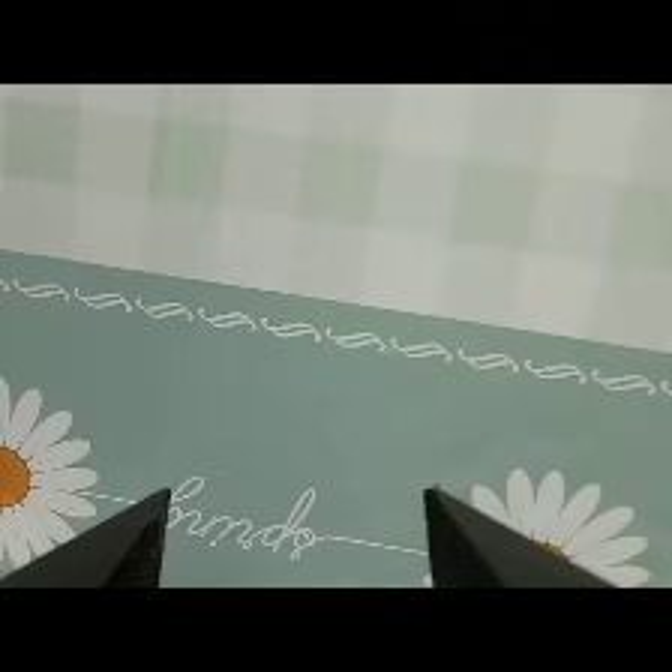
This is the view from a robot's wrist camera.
In the comparison between the point at x=622, y=181 and the point at x=322, y=517, the closer to the camera is the point at x=622, y=181.
In camera coordinates, the point at x=64, y=172 has a depth of 37.4 centimetres.
The camera's distance to the point at x=271, y=172 comes out to 36.2 centimetres.
The picture puts the point at x=550, y=214 at a depth of 35.2 centimetres.
From the lens, the point at x=544, y=355 is about 36.6 centimetres away.
Taking depth into account, the point at x=346, y=424 and the point at x=544, y=355 are 11.2 centimetres apart.
The range from the camera to the point at x=346, y=424 is 38.6 centimetres.
The 3D distance between the point at x=622, y=181 and the point at x=550, y=214 comes to 3.7 centimetres.
